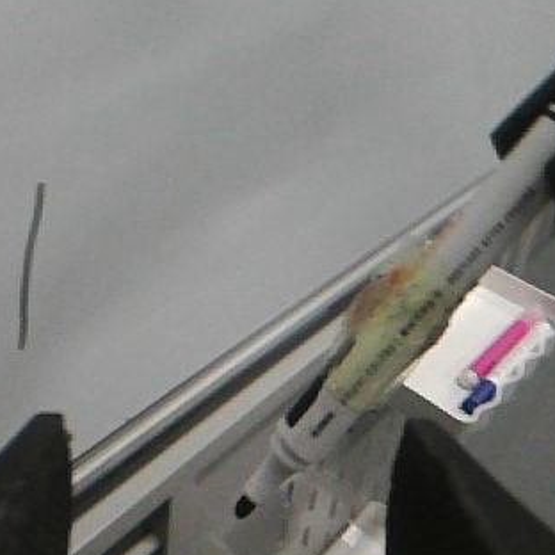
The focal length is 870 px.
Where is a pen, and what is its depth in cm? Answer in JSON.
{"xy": [408, 317], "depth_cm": 21.2}
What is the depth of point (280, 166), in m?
0.41
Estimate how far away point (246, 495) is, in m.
0.23
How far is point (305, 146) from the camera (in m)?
0.42
